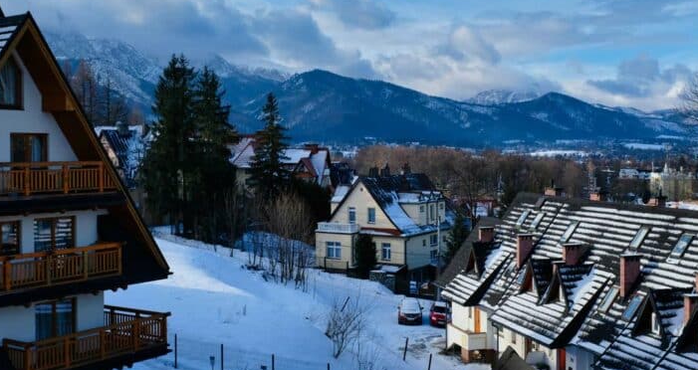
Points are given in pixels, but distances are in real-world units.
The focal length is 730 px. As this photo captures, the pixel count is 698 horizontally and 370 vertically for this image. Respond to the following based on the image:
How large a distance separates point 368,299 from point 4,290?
27585 millimetres

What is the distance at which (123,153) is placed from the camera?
6782cm

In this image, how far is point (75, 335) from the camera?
61.3 ft

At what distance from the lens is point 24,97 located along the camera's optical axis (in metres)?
18.7

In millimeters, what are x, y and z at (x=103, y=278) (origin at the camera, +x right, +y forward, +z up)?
(-6533, 19368, -2498)

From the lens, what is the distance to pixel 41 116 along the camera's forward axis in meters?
19.1

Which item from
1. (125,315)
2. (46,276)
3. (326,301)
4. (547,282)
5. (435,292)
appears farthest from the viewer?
(435,292)

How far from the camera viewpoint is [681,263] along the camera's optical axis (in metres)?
24.0

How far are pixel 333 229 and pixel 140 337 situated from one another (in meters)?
34.5

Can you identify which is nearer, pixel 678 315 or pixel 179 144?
pixel 678 315

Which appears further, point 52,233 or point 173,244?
point 173,244

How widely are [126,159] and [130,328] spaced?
49.4 metres

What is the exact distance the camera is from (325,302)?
127 feet

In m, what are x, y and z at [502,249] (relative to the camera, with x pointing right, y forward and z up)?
(7.01, 33.16, -2.94)

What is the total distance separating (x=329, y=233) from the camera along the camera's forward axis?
54.8m

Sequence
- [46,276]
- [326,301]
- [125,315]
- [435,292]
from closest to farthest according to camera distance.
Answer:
[46,276] < [125,315] < [326,301] < [435,292]

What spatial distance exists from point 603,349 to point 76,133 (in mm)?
16962

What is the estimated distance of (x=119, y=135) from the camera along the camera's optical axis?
70.2 metres

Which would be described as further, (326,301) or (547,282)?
(326,301)

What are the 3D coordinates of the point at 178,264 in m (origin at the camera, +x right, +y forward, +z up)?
(-9.29, 39.72, -4.32)

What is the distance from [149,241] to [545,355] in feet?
48.8

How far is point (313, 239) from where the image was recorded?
193ft

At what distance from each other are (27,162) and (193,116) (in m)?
33.8
